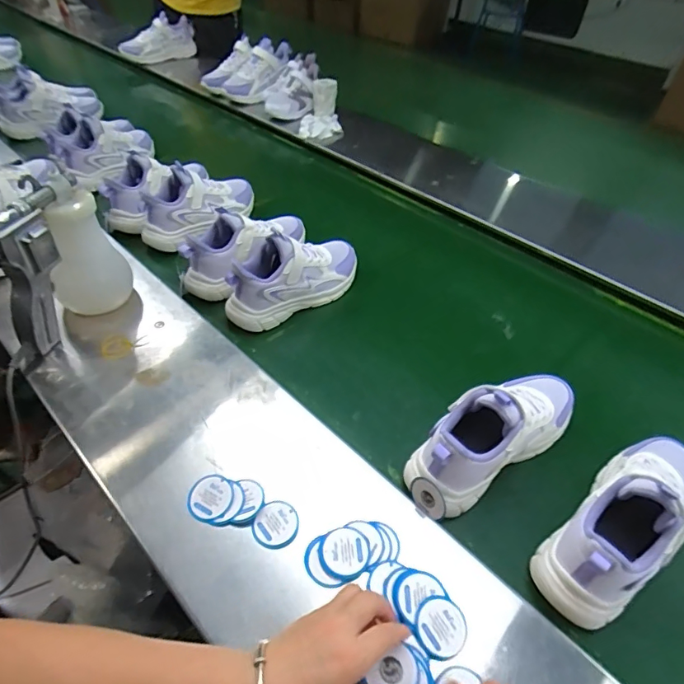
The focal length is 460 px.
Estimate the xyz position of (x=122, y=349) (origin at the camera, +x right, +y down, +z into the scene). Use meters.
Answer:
(-0.302, 0.011, 0.631)

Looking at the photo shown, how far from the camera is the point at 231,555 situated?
454 millimetres

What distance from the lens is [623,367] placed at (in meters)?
0.688

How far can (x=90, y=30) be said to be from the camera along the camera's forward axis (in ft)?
5.608

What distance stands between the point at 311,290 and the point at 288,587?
43.5 centimetres

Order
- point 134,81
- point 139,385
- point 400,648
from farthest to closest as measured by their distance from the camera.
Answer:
point 134,81 > point 139,385 > point 400,648

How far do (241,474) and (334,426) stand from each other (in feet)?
0.440

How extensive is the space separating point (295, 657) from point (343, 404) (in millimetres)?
323

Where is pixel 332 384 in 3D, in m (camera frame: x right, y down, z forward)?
(-0.014, 0.060, 0.650)

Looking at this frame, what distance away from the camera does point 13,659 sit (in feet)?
1.003

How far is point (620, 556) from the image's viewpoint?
0.400 m

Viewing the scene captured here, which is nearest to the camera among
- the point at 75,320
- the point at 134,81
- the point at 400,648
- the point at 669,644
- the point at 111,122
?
the point at 400,648

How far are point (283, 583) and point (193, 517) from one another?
0.116m

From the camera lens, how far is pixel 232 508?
0.483m

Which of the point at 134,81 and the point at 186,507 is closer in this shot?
the point at 186,507

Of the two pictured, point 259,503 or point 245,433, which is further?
point 245,433

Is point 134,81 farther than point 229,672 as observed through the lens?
Yes

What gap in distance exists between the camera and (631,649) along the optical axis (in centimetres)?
44.0

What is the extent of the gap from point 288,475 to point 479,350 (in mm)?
349

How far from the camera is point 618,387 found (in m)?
0.663

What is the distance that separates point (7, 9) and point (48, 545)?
2.125 meters

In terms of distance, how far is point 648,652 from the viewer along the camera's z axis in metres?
0.440

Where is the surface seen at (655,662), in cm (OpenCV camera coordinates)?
(29.1, 29.8, 43.6)
